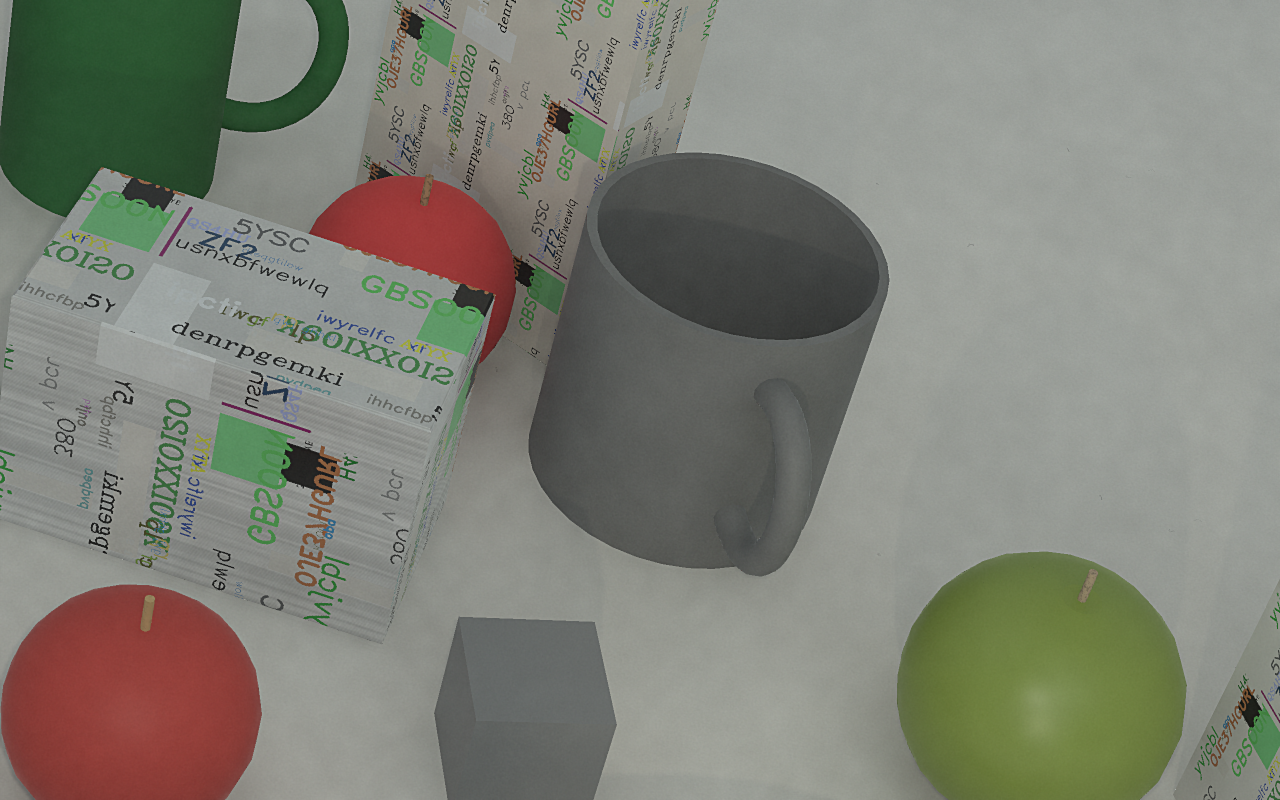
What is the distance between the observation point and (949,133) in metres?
1.09

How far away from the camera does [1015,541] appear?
0.92 m

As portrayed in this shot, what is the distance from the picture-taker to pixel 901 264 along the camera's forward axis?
1.02 meters

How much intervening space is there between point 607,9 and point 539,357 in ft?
0.42

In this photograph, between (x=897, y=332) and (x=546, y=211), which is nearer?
(x=546, y=211)

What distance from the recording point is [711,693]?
84.1cm

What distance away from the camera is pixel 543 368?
93.6cm

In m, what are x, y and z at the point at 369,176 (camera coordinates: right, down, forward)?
(-0.087, -0.072, 0.949)

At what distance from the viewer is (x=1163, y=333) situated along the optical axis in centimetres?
102.6

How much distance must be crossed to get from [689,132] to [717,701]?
283mm

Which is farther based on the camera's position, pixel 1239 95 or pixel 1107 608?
pixel 1239 95

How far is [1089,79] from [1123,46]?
3.4 cm

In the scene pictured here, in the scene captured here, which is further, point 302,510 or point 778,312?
point 778,312

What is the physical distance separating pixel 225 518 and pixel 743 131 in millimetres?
322

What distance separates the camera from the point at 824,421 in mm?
862

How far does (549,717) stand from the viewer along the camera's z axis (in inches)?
30.18

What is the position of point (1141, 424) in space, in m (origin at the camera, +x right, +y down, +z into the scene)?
(0.167, 0.008, 0.983)

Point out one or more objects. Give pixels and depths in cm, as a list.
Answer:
- box (236, 402): 78.5 cm
